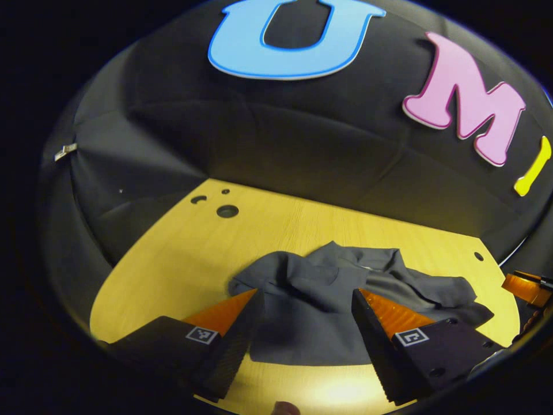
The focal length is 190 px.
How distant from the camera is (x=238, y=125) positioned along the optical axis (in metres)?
0.37

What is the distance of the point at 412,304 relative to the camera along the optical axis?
229mm

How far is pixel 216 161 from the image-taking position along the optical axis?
0.47 m

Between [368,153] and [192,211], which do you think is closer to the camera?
[368,153]

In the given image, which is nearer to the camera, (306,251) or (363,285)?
(363,285)

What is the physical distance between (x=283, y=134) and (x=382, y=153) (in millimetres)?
211

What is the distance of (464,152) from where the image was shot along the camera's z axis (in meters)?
0.23

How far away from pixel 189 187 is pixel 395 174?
1.959 feet

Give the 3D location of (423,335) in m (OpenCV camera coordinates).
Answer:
(0.064, 0.069, 0.046)

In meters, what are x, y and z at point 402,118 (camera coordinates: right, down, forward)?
(0.225, -0.199, 0.258)

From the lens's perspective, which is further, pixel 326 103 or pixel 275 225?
pixel 275 225

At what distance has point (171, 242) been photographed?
1.062 ft

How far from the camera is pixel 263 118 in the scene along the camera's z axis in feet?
1.11

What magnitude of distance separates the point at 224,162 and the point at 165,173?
8.85 inches

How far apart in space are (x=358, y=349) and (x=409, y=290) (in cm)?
16.5

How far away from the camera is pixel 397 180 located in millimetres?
367

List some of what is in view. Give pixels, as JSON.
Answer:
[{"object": "grey garment", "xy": [339, 294]}]

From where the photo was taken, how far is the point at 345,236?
397mm
